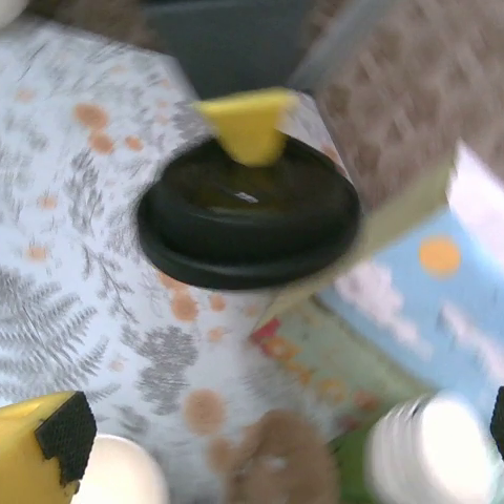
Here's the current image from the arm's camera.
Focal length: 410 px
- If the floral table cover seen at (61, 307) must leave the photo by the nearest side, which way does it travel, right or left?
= left
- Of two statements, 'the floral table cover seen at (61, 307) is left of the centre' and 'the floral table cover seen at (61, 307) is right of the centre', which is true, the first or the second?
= the first
